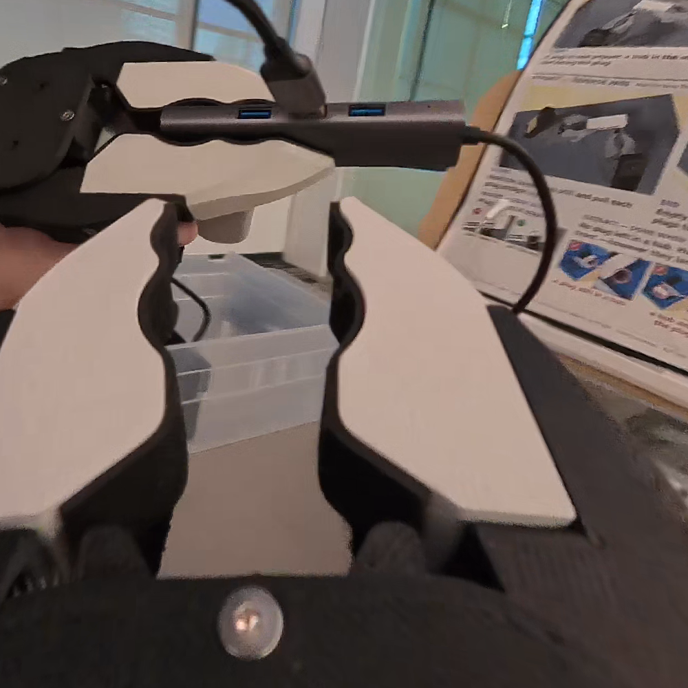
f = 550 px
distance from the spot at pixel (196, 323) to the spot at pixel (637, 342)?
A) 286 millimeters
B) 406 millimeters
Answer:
B
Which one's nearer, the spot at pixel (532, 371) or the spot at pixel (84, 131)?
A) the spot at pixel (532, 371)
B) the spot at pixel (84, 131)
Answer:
A
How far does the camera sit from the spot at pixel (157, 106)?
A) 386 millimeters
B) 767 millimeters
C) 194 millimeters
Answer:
C
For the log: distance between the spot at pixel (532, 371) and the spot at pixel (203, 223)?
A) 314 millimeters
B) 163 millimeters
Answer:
B
